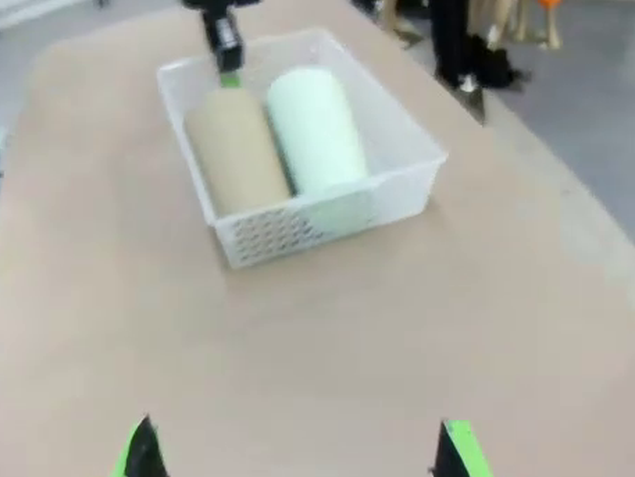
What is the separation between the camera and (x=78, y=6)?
3398mm

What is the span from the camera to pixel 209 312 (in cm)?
41.2

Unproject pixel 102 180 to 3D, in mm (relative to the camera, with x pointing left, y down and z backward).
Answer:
(246, -71, -541)

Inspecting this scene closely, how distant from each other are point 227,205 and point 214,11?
220 millimetres

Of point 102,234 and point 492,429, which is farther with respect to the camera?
point 102,234

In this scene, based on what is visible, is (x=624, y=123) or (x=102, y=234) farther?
(x=624, y=123)

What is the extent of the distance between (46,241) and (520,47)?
2.735m

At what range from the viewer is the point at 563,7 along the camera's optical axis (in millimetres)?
3076

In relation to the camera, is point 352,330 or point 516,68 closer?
point 352,330

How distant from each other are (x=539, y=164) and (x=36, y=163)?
1776mm

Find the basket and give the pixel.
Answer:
(323, 216)

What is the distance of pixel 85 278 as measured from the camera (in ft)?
1.450

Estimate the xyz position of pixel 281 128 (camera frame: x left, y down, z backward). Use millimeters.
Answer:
(34, -104, -470)

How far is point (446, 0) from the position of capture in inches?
73.24

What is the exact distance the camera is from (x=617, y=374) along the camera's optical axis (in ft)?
1.161

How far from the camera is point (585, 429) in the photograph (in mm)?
325

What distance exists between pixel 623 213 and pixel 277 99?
1.681 m

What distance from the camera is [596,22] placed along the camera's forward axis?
115.63 inches
